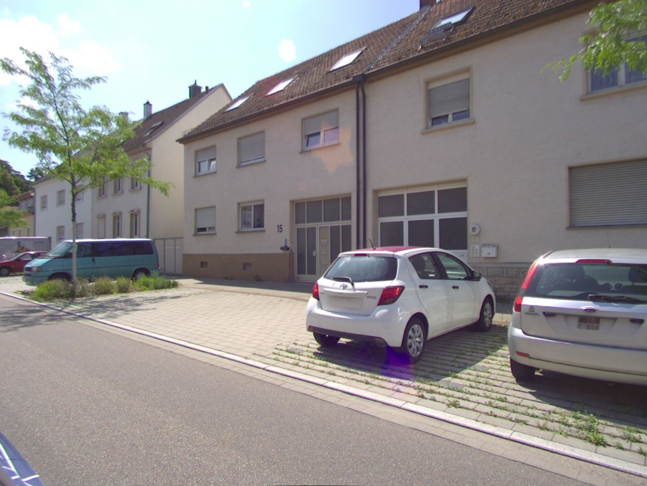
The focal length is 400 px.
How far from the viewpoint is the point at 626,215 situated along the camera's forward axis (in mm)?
9258

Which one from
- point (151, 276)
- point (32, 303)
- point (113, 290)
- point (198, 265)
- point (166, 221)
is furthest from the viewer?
point (166, 221)

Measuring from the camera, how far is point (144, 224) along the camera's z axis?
77.4 ft

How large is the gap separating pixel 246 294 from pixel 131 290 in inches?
175

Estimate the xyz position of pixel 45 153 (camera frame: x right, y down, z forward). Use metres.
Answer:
(-8.75, -2.74, 12.58)

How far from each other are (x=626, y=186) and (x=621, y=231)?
39.9 inches

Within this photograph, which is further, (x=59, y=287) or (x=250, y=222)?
(x=250, y=222)

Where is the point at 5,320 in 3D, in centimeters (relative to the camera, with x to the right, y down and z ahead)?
(-706, 167, 884)

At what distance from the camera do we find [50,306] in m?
11.4

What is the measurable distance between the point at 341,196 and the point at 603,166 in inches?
303

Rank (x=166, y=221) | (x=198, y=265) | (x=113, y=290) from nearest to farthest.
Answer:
(x=113, y=290)
(x=198, y=265)
(x=166, y=221)

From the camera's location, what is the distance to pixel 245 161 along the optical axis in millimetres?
17902

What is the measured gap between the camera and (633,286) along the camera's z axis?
3.89 meters

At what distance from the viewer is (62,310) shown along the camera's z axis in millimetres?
10672

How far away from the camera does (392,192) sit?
13.3 meters

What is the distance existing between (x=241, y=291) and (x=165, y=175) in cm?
1312

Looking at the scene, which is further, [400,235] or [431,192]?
[400,235]

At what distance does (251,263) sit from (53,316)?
8.23 m

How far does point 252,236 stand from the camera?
1732cm

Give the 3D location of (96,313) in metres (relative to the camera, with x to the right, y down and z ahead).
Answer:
(-5.61, 1.69, 9.87)

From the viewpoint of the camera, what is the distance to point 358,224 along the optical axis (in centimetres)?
1362

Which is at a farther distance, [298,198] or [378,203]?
[298,198]

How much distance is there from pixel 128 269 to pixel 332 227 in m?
8.34
